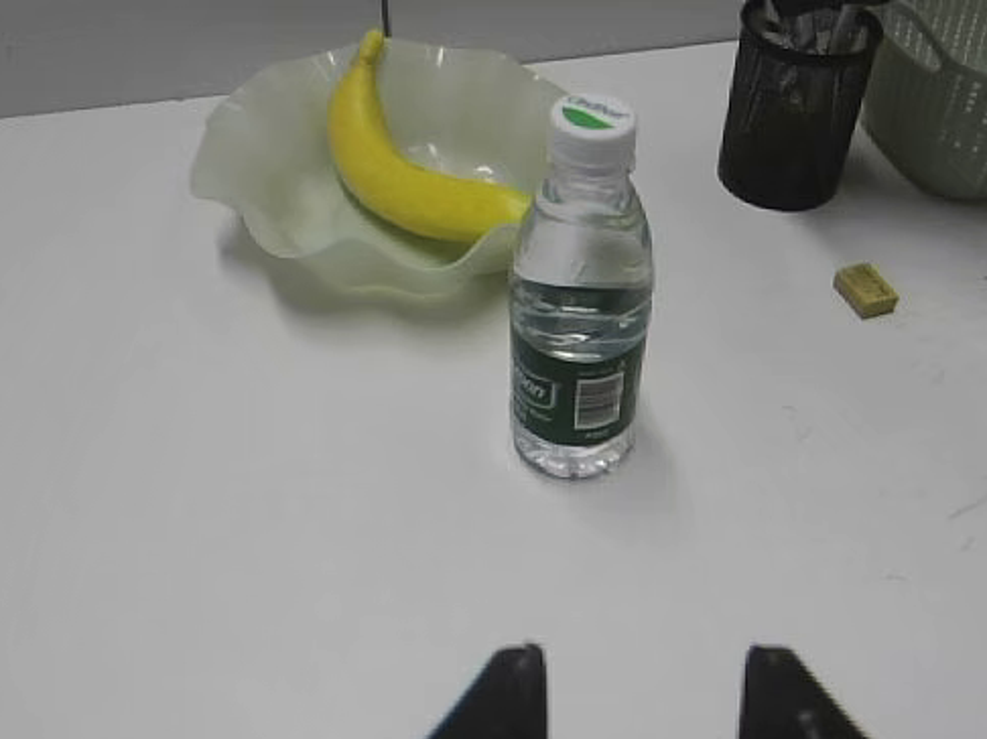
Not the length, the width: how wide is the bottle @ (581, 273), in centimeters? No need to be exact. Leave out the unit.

6

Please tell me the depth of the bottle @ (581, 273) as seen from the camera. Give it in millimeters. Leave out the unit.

376

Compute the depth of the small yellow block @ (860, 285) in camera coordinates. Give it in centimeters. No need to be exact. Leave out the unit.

55

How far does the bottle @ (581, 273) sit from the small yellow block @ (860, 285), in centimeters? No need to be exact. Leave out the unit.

23

